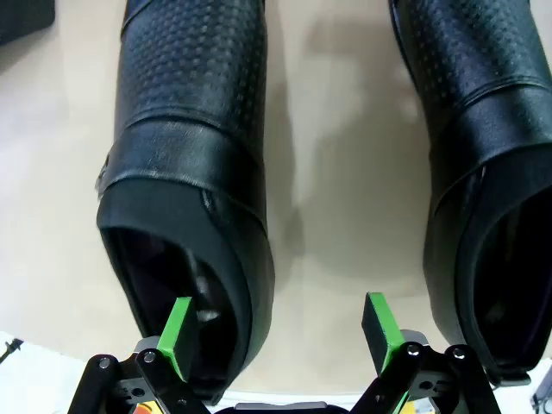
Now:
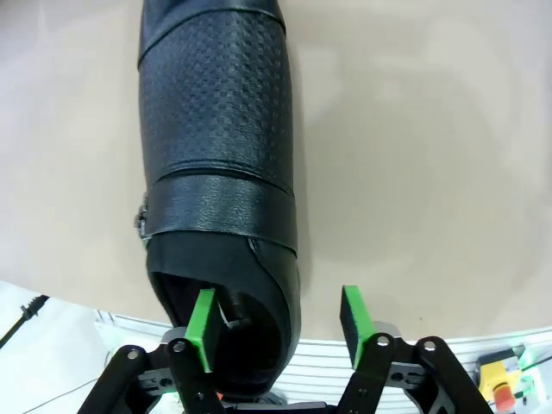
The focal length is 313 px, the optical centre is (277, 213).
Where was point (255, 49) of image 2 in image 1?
moved
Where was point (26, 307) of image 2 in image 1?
[9, 343]
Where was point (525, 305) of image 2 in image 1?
[337, 369]
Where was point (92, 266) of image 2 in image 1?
[24, 314]
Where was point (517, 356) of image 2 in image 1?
hidden
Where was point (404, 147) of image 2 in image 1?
hidden
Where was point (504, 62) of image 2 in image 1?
hidden
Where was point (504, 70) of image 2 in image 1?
hidden
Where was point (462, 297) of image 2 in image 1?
hidden
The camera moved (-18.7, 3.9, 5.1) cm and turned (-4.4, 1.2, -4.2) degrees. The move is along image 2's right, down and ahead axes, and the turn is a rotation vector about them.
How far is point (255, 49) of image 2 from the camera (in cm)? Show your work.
Match in image 1: it moved, so can't triangulate
Depth ~ 12.8 cm
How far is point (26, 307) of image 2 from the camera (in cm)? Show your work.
Match in image 1: (9, 343)
Lens distortion: too large to triangulate
Depth ~ 54.2 cm
